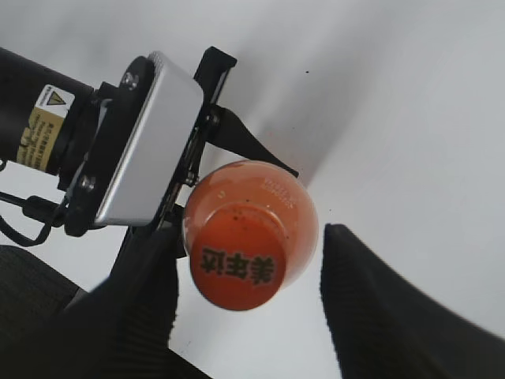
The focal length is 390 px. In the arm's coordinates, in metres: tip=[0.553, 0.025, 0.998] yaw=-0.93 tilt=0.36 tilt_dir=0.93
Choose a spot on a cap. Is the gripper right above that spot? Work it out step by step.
Cap: pixel (241, 265)
Going straight down, the gripper lands at: (250, 256)
Offset right in the image ≈ -0.002 m
Offset up in the image ≈ -0.001 m
Image right, in the arm's axes = (cos(yaw), sin(yaw)) = (cos(-0.93), sin(-0.93)) = (0.598, -0.802)
Image up, in the arm's axes = (-sin(yaw), cos(yaw)) = (0.802, 0.598)
Move = offset right * image right + offset up * image up = -0.002 * (0.598, -0.802) + (-0.001) * (0.802, 0.598) = (-0.002, 0.001) m
New position = tip + move = (0.553, 0.025) + (-0.002, 0.001) = (0.551, 0.026) m
Distance to move = sqrt((-0.002)^2 + 0.001^2) = 0.002 m
Lined up (within 0.02 m)? 0.002 < 0.02, so yes
